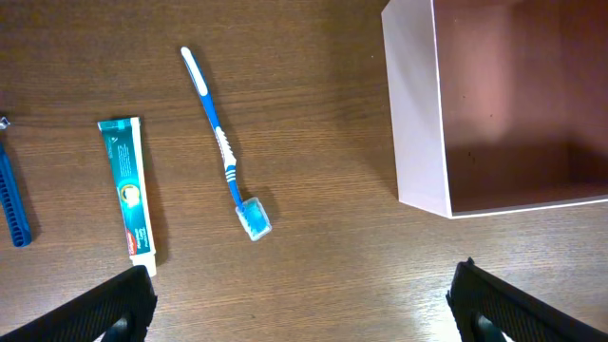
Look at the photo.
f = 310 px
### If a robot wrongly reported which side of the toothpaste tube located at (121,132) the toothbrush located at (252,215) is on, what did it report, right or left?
left

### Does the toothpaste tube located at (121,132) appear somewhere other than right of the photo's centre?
yes

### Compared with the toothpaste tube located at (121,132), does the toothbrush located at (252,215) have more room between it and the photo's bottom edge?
no

